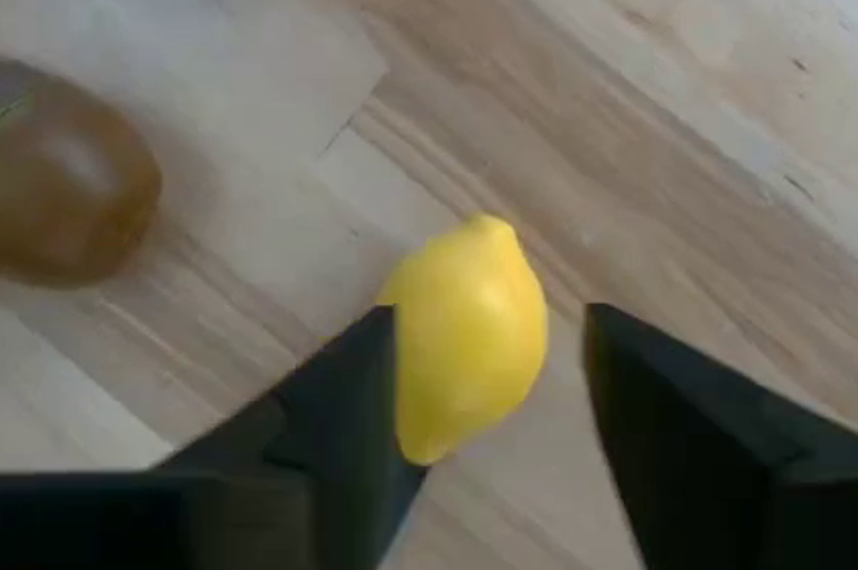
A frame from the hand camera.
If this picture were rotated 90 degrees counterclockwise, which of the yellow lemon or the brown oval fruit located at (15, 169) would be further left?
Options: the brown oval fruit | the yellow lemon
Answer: the brown oval fruit
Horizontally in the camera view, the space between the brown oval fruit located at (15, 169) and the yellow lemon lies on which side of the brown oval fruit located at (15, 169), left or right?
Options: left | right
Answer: right
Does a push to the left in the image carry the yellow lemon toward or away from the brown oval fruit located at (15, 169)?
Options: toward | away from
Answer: toward
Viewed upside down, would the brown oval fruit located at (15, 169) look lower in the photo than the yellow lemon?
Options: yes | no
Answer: yes
